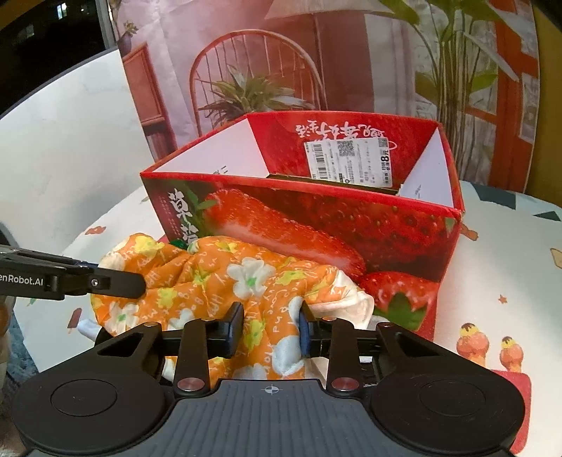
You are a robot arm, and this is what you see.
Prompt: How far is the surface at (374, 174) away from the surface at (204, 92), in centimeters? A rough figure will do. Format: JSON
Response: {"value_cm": 59}

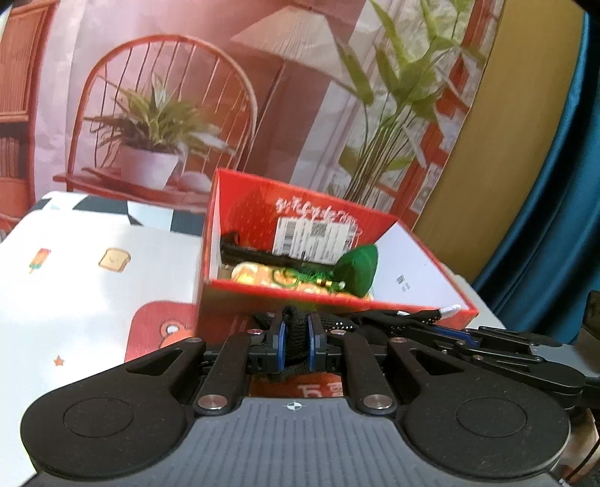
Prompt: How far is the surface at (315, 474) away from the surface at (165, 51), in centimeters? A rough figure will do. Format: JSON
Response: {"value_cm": 64}

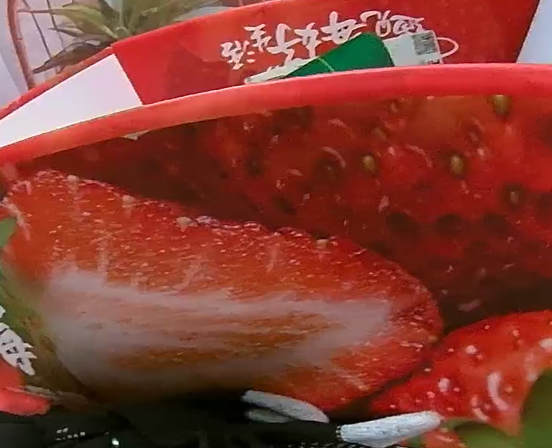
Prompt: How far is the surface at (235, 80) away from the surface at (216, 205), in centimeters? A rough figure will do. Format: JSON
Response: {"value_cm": 25}

